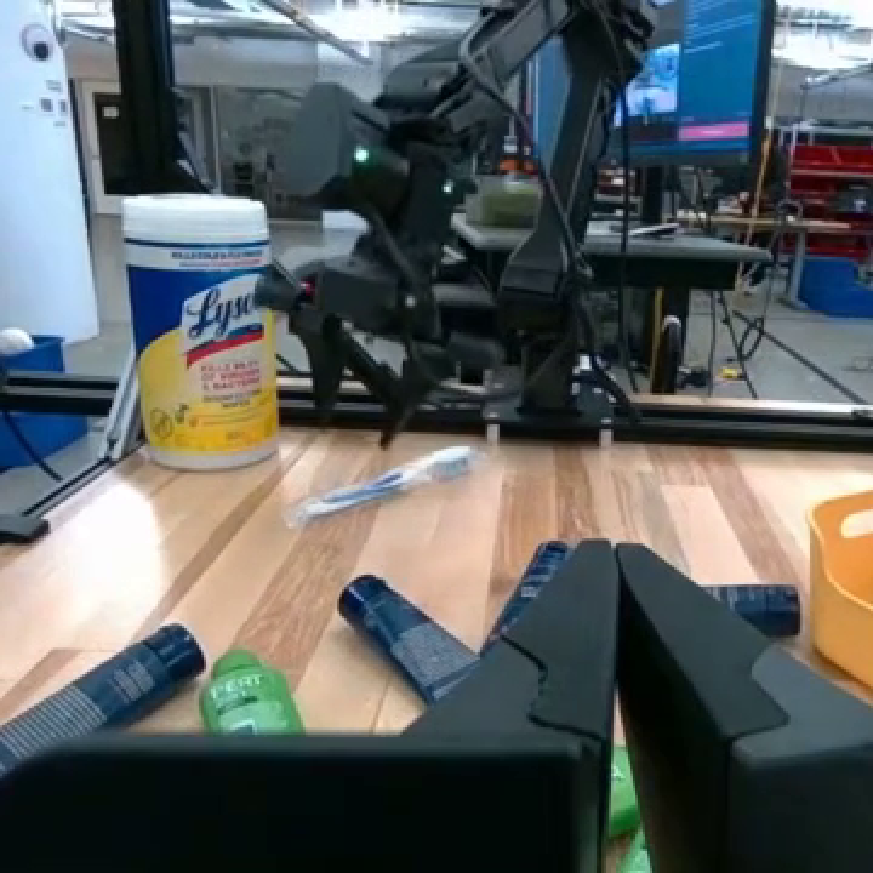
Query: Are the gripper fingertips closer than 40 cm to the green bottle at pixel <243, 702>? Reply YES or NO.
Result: YES
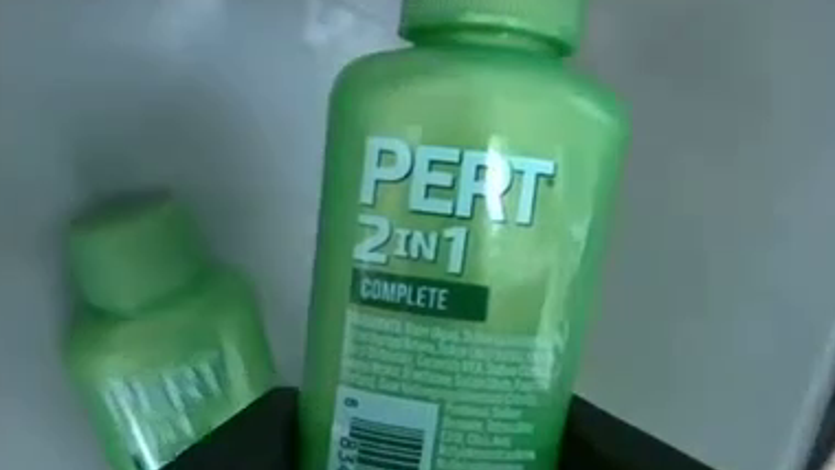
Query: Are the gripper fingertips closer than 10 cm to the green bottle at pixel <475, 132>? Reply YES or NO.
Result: YES
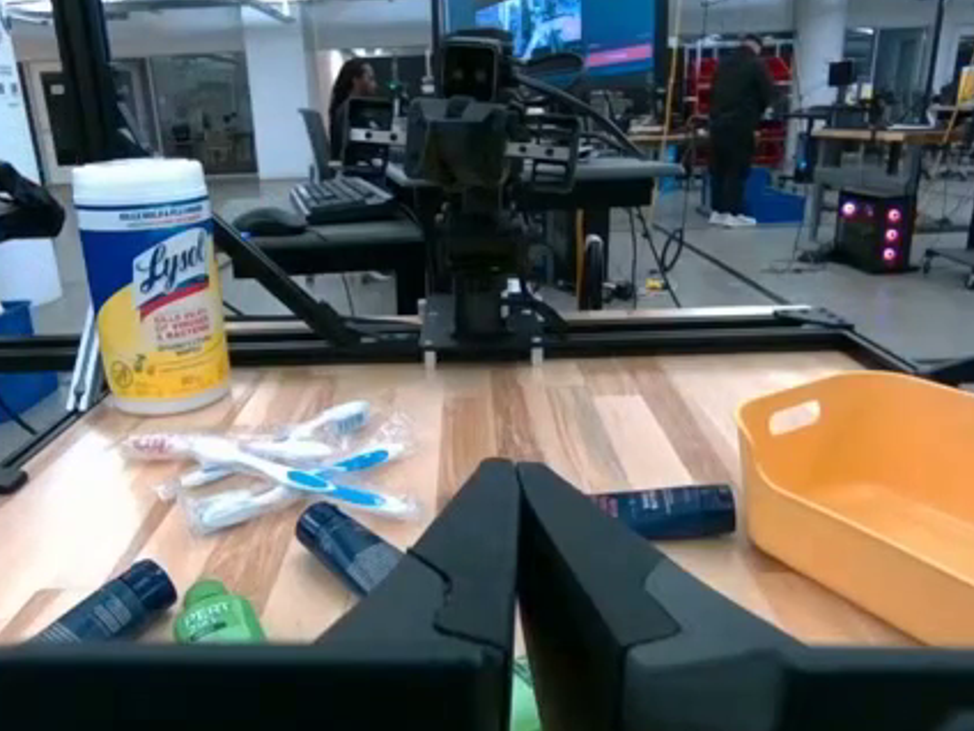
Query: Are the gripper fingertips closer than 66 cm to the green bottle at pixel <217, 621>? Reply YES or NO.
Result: YES
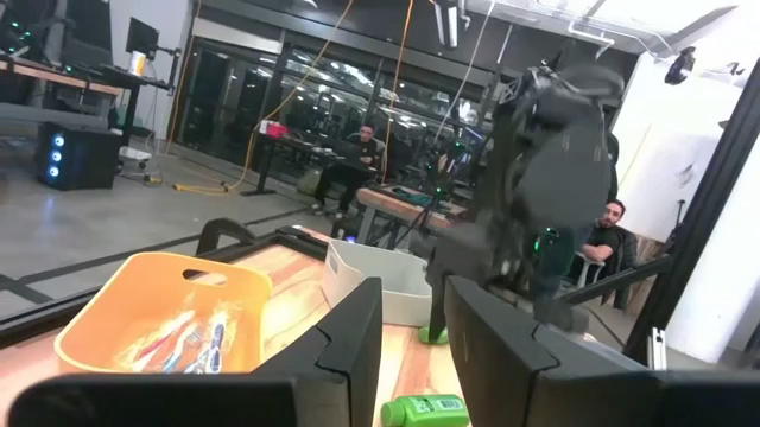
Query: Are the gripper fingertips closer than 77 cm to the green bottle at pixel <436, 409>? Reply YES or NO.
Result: YES
